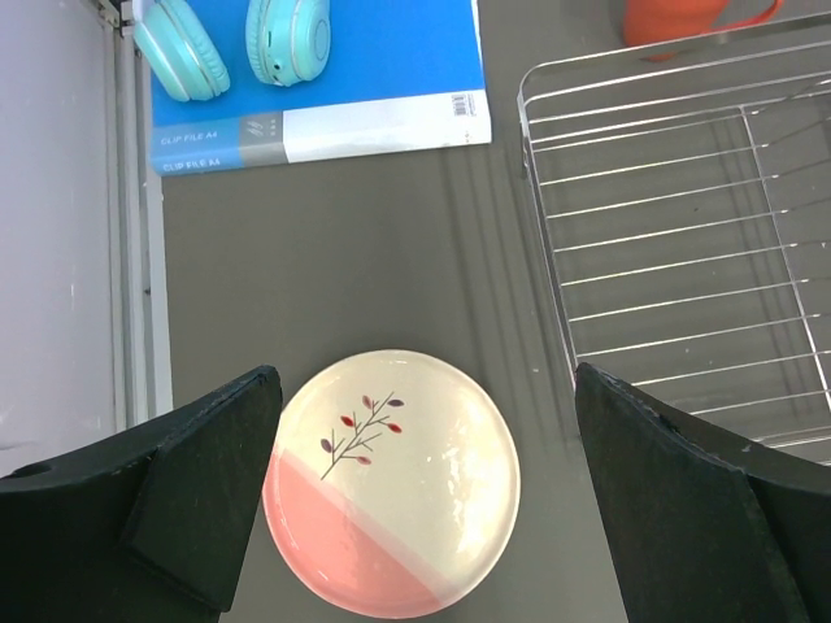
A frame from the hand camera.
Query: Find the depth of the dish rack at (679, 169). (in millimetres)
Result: Approximately 456 mm.
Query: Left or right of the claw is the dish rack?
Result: My answer: right.
